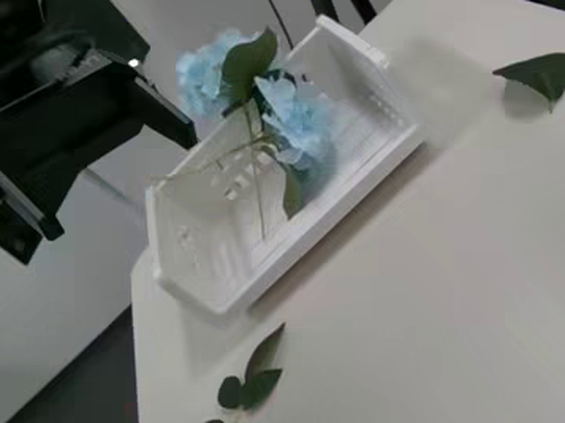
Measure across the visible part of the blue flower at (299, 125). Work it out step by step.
Real size ~ 11.2 cm
Edge pixels: (290, 82), (309, 167)
Size in pixels = sqrt((309 - 290)**2 + (167 - 82)**2) = 87 px
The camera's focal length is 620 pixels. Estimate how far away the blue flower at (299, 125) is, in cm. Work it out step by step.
Depth = focal length * real size / size in pixels = 620 * 11.2 / 87 = 79.8 cm
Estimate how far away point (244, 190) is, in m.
0.948
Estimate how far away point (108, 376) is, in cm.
263.4
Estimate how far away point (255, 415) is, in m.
0.651
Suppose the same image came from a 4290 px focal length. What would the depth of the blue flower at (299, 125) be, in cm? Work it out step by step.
Depth = focal length * real size / size in pixels = 4290 * 11.2 / 87 = 552.3 cm
